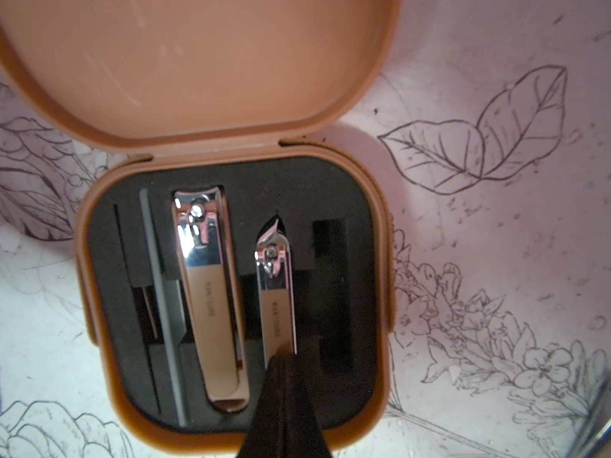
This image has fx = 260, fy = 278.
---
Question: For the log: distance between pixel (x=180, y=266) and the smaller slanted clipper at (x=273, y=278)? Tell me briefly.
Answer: My estimate is 3.3 cm.

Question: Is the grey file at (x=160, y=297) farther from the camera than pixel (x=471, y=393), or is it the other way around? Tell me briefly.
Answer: I think pixel (x=471, y=393).

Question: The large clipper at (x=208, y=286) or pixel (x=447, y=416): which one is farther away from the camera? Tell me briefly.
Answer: Farther: pixel (x=447, y=416)

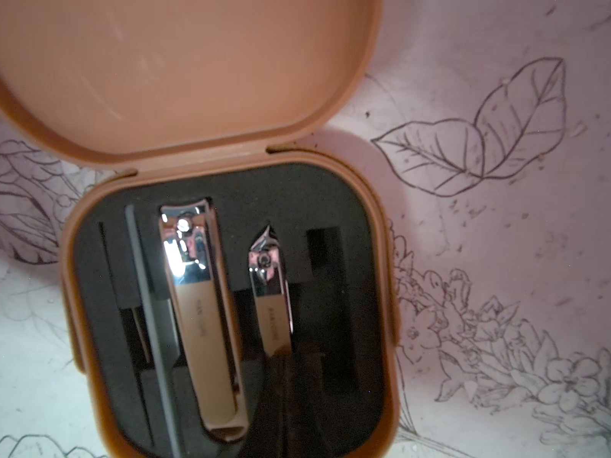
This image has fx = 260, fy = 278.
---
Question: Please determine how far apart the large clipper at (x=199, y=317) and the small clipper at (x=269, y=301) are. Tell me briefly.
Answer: I get 2.3 cm.

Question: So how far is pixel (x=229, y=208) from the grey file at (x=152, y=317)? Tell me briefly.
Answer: I get 4.4 cm.

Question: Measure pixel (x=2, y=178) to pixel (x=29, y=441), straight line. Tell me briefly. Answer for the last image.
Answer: Somewhere around 11.0 cm.

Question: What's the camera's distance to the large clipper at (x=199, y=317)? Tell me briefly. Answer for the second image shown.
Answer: Roughly 8.3 cm from the viewpoint.

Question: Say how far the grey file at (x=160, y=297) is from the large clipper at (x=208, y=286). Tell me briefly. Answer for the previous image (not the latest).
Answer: Close to 1.8 cm.

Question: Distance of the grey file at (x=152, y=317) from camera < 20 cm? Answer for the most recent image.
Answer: Yes

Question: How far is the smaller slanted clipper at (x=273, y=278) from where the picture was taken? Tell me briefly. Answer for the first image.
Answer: Its depth is about 9.0 cm.

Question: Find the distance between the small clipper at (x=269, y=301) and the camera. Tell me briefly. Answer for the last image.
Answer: 8.6 cm, roughly.

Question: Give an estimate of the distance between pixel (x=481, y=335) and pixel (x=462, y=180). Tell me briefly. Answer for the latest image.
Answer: It comes to 5.6 cm.

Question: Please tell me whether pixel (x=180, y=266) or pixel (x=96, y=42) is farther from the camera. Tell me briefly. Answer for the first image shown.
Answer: Pixel (x=180, y=266) is farther.

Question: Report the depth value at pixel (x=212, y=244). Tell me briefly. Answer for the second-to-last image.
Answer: About 8.6 cm.

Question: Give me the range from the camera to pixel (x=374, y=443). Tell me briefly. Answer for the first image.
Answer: Somewhere near 12.2 cm.

